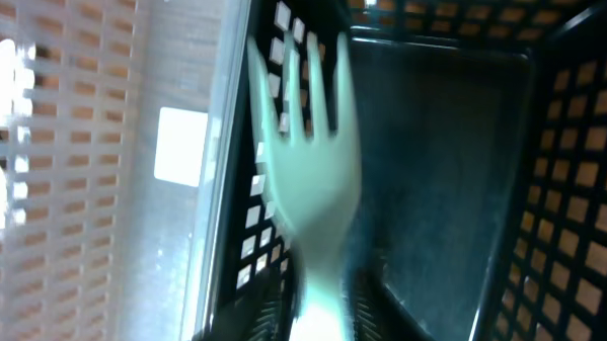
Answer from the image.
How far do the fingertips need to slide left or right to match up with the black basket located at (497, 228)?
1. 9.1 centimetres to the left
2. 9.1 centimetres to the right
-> 2. 9.1 centimetres to the right
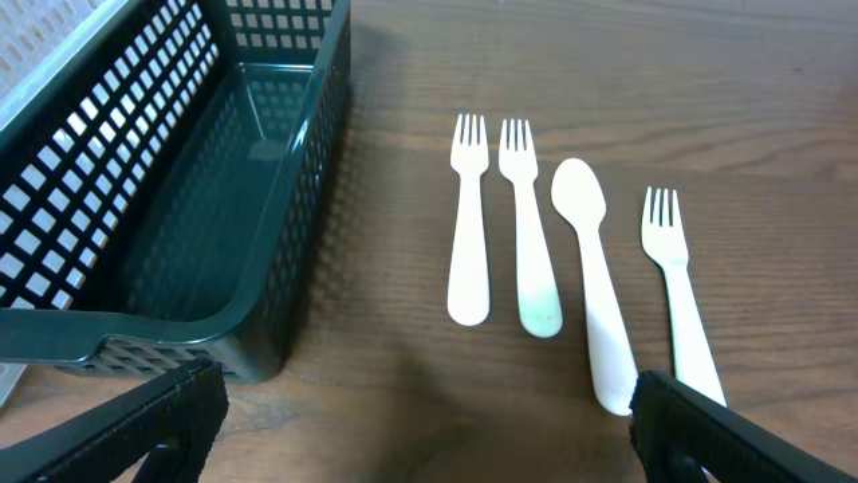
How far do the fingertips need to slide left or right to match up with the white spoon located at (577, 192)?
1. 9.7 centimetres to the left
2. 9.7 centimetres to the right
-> 2. 9.7 centimetres to the right
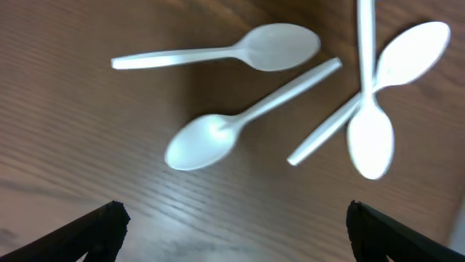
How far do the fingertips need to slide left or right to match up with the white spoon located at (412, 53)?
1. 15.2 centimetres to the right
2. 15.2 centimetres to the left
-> 1. 15.2 centimetres to the right
